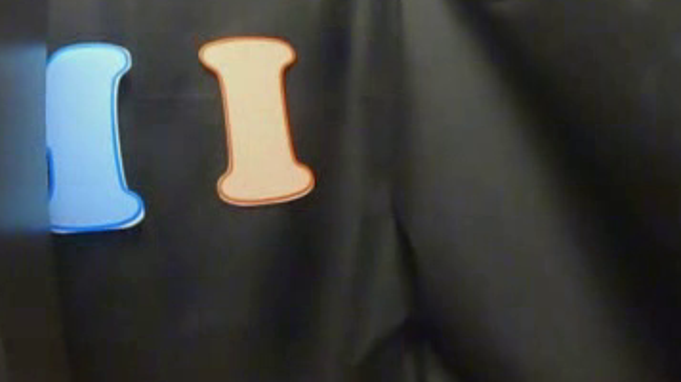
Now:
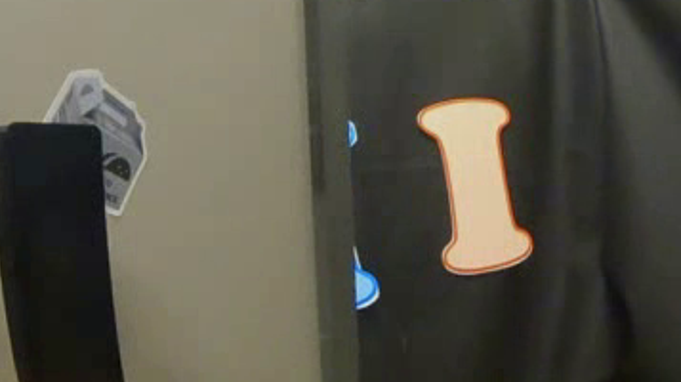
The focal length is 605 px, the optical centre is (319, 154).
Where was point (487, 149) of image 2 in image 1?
[269, 86]
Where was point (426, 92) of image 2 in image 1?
[210, 31]
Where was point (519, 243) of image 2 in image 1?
[300, 178]
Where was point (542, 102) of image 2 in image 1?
[337, 48]
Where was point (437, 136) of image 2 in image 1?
[218, 71]
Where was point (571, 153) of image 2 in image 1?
[365, 98]
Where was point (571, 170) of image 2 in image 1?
[365, 115]
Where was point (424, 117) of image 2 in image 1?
[205, 53]
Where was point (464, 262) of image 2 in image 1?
[240, 193]
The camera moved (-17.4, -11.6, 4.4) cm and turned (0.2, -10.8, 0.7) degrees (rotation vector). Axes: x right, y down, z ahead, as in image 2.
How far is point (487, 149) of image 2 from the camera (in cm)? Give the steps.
Same point in image 1: (269, 86)
Lens distortion: too large to triangulate
Depth by eye ≈ 98.1 cm
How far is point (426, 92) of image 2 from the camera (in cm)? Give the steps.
Same point in image 1: (210, 31)
Lens distortion: too large to triangulate
Depth by eye ≈ 97.0 cm
